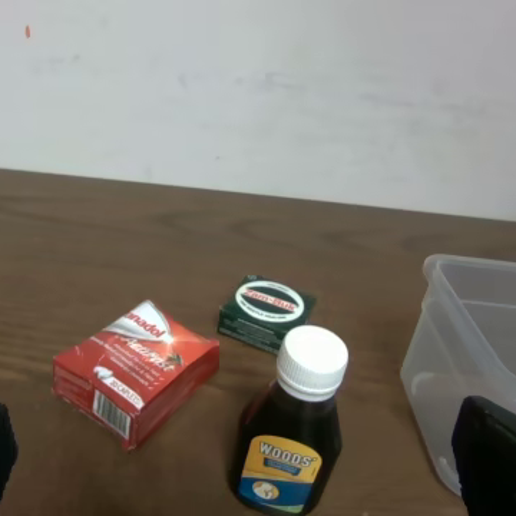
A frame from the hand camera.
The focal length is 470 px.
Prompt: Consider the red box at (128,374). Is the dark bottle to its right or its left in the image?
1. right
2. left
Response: 1

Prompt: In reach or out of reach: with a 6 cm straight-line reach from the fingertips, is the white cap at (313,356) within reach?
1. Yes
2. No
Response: 2

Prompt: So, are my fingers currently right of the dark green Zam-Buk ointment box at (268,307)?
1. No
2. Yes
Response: 1

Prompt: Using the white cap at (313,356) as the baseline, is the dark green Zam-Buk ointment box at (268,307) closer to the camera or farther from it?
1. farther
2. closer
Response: 1

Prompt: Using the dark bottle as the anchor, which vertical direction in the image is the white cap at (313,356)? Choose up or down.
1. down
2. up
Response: 2

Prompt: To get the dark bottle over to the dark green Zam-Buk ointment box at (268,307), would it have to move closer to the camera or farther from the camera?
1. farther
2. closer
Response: 1

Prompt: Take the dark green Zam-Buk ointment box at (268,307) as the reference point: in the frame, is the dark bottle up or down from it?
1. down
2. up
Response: 1

